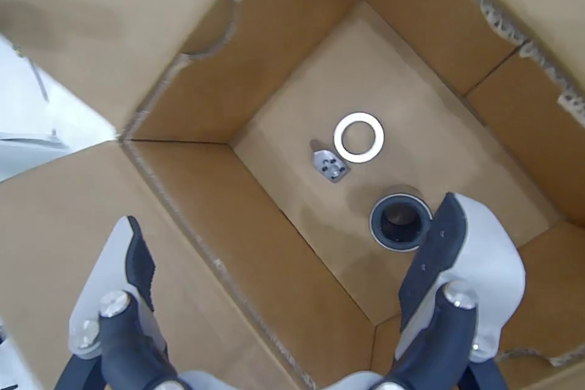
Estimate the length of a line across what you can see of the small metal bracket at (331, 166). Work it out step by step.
Physical size ≈ 4.5 cm
Edges: (313, 150), (344, 177)
Size in pixels = √((344 - 313)² + (177 - 150)²) = 41 px
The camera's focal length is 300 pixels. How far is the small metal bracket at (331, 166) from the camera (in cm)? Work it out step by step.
Depth = focal length × physical size / size in pixels = 300 × 4.5 / 41 = 32.9 cm
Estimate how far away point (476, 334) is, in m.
0.073
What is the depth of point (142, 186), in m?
0.231
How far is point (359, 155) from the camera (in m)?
0.306
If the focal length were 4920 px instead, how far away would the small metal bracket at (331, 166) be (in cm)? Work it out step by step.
Depth = focal length × physical size / size in pixels = 4920 × 4.5 / 41 = 540.0 cm
